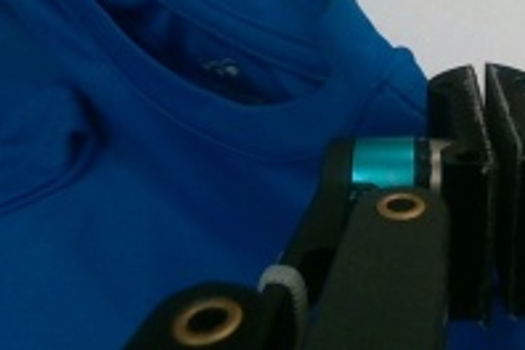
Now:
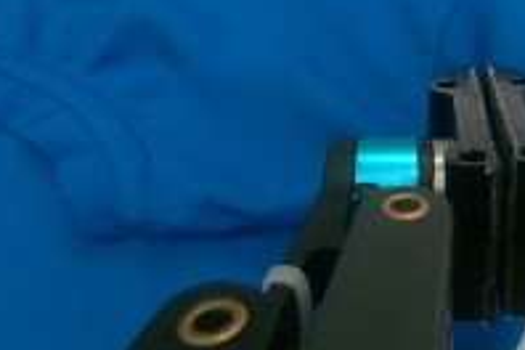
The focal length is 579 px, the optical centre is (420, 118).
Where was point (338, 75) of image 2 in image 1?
hidden
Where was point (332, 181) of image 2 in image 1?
on the gripper
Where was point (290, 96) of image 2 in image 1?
hidden
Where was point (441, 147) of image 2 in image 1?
on the gripper
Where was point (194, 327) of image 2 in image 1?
on the gripper
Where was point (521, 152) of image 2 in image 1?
on the gripper
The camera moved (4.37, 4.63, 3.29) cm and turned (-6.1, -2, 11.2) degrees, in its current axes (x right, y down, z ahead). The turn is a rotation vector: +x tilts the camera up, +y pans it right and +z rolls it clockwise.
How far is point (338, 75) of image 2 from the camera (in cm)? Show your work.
Match in image 1: hidden, so can't triangulate
Estimated depth ≈ 15.3 cm
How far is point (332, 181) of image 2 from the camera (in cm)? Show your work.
Match in image 1: it moves with the camera, so can't triangulate
Estimated depth ≈ 8.6 cm
